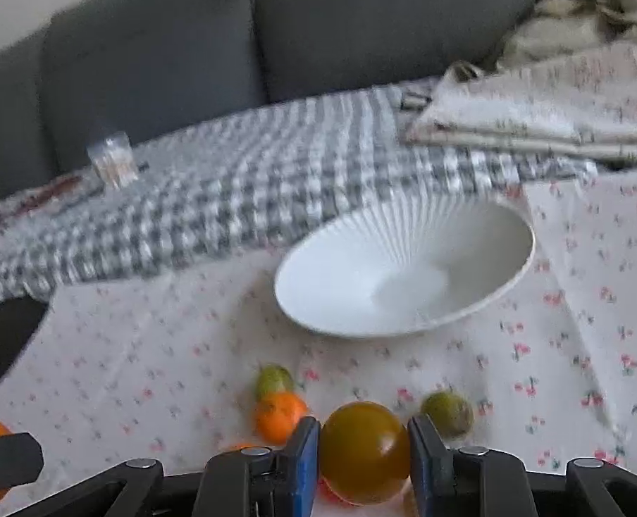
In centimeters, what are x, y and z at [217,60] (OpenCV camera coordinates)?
(-22.0, -42.2, 105.6)

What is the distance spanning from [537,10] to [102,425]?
0.903 meters

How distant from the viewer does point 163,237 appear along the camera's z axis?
0.616 metres

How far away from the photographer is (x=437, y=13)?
901 millimetres

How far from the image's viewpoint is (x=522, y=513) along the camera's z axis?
2.68 inches

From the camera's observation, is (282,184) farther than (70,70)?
No

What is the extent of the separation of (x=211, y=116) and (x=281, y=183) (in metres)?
0.550

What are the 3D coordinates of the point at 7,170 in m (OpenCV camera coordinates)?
(-0.821, -0.243, 1.201)

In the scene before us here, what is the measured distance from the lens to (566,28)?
0.702 metres

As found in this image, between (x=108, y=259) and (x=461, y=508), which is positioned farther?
(x=108, y=259)

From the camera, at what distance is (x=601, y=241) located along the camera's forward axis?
1.358 feet

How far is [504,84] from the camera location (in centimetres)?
67.2

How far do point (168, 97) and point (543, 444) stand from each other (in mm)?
1045

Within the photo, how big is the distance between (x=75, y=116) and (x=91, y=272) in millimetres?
697

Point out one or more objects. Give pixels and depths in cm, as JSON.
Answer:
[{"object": "dark yellow-green tomato", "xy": [366, 450], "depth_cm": 12.3}, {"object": "empty white ribbed bowl", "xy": [506, 238], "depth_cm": 41.3}]

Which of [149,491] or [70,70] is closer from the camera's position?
[149,491]

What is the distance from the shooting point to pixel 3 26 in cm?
129.5

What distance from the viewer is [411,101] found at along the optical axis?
75.7 cm
